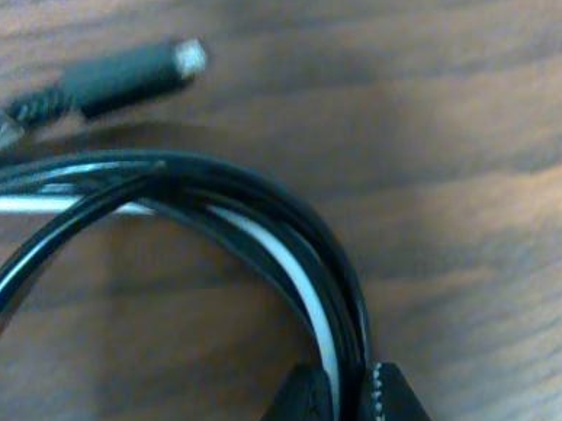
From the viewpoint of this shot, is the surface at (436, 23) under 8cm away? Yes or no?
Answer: no
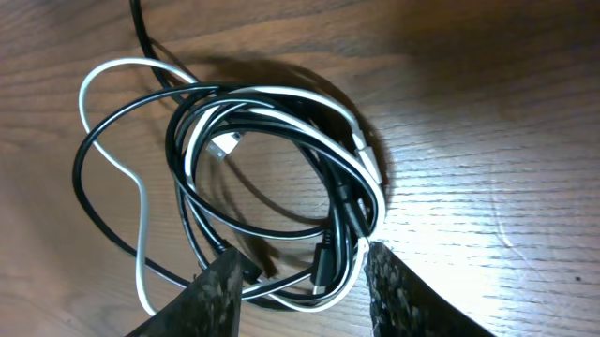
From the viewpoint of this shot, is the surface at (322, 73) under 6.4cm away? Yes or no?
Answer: no
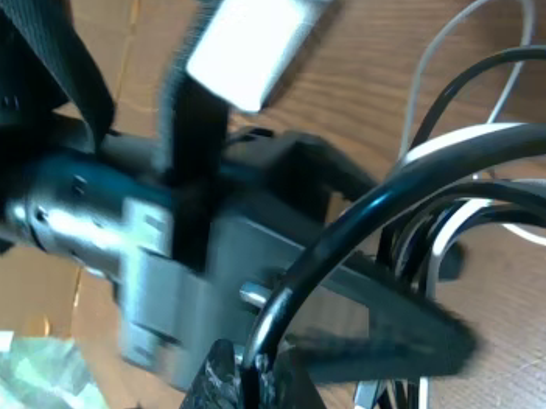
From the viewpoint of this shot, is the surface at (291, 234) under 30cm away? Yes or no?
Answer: yes
